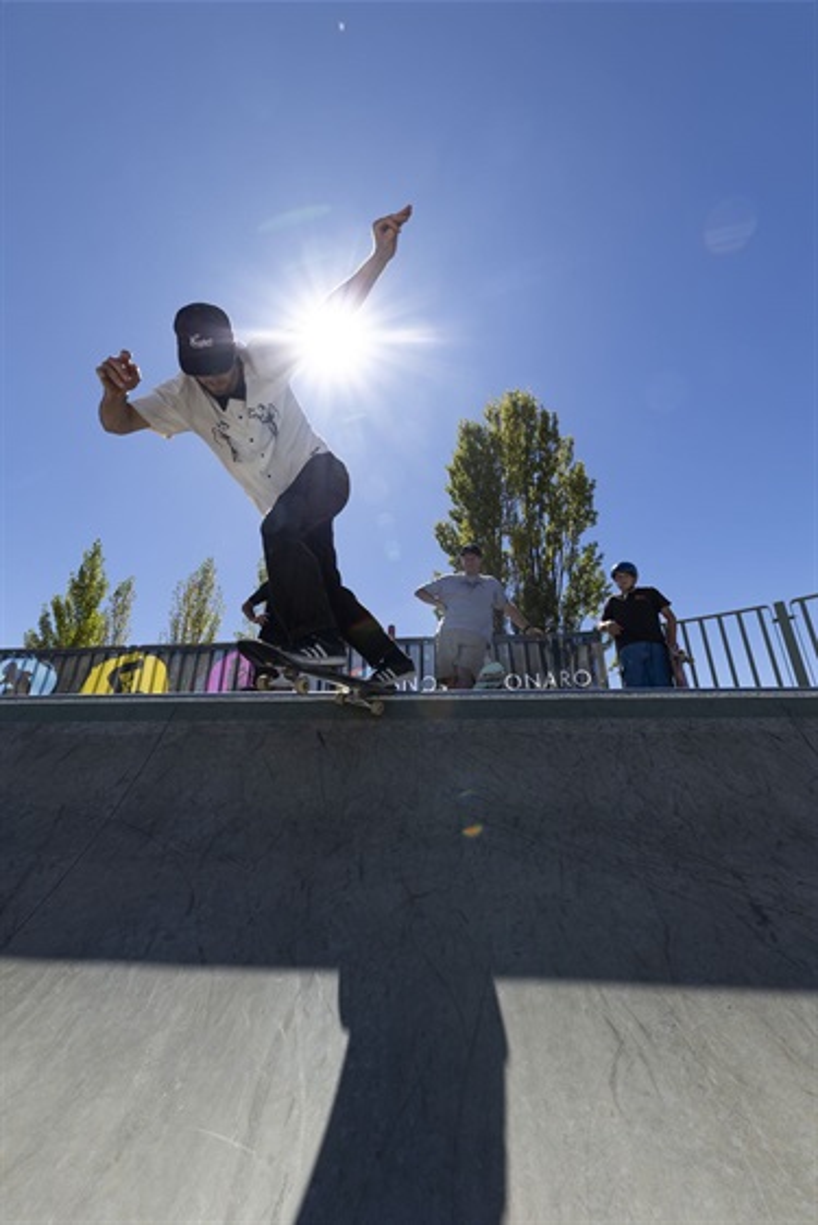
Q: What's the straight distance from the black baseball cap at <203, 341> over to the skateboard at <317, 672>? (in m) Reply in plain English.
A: The vector from the black baseball cap at <203, 341> to the skateboard at <317, 672> has a length of 1.18 metres.
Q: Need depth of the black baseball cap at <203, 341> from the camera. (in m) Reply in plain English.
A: From where the picture was taken, the black baseball cap at <203, 341> is about 2.22 metres away.
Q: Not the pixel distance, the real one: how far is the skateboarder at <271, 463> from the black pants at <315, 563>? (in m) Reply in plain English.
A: distance from the skateboarder at <271, 463> to the black pants at <315, 563> is roughly 0.40 metres
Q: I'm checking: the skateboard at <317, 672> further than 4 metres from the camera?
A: No.
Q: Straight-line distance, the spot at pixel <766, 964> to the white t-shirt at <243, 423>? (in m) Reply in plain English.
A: Measured in 3D, the distance from the spot at pixel <766, 964> to the white t-shirt at <243, 423> is 2.13 metres.
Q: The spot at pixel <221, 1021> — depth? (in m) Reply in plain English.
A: The estimated depth of the spot at pixel <221, 1021> from the camera is 1.33 metres.
